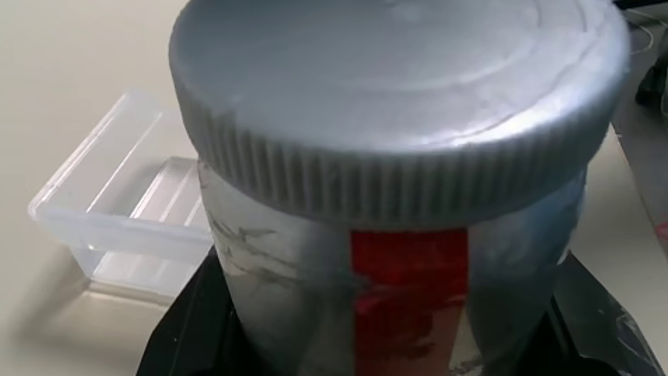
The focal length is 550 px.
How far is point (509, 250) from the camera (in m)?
0.07
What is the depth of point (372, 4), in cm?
6.8
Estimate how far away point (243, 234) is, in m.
0.07
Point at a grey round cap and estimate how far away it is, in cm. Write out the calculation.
Pixel: (372, 78)
Edges: (176, 85), (624, 74)
Span in pixels = √((624 - 176)² + (85 - 74)²) = 448 px
Physical span ≈ 4.9 cm
Depth = focal length · physical span / span in pixels = 550 · 4.9 / 448 = 6.0 cm
